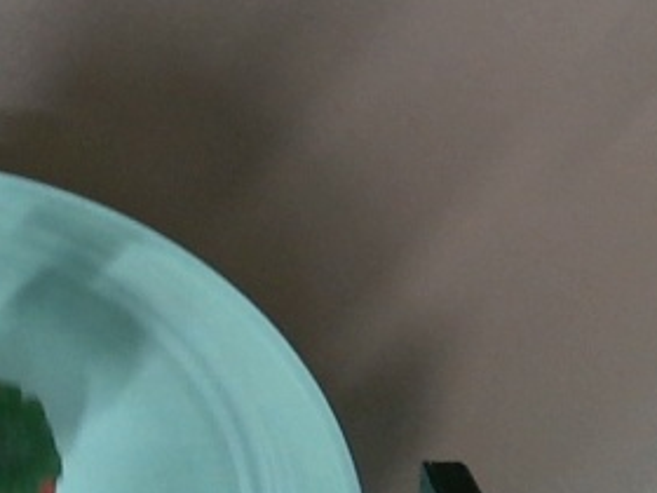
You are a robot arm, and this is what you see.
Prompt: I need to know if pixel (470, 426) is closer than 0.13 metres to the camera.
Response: no

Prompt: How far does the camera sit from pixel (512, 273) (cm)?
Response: 21.5

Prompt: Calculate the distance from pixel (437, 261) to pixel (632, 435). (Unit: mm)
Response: 75

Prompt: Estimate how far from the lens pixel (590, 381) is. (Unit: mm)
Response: 233

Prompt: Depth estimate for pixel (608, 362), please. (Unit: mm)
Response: 233

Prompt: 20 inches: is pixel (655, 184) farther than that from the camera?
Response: no

